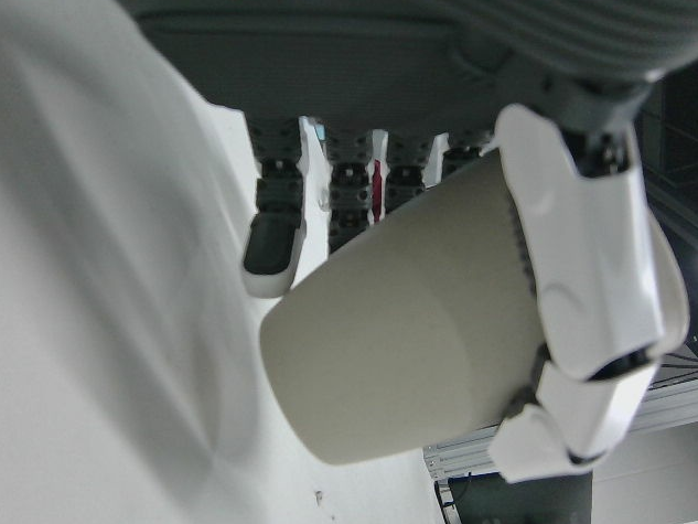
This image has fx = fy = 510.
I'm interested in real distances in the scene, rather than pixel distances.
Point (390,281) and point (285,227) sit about 6 centimetres from each other.
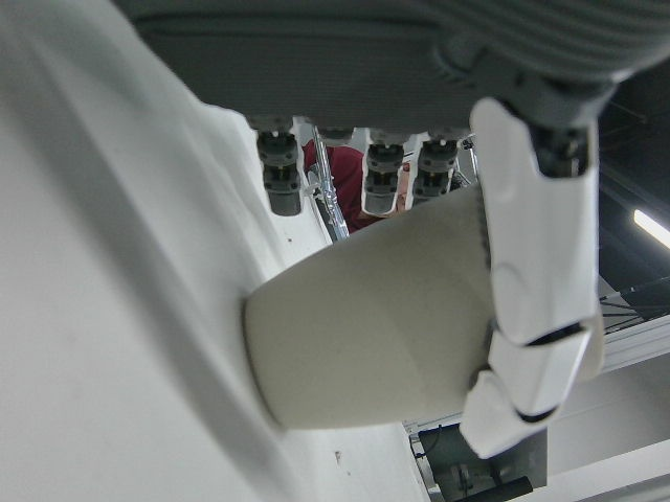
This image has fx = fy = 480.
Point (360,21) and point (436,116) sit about 3 centimetres from each other.
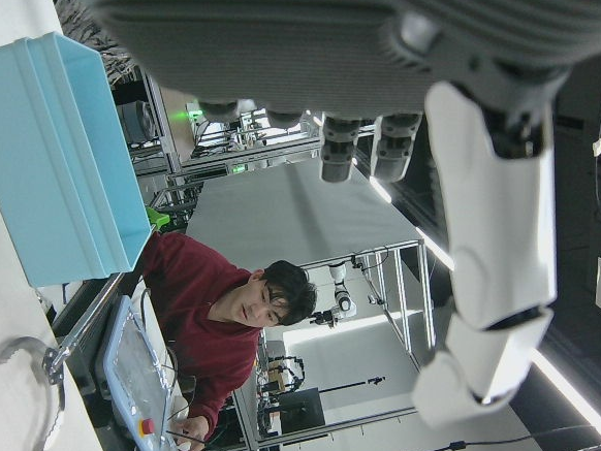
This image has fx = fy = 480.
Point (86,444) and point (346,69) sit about 78 centimetres from each other.
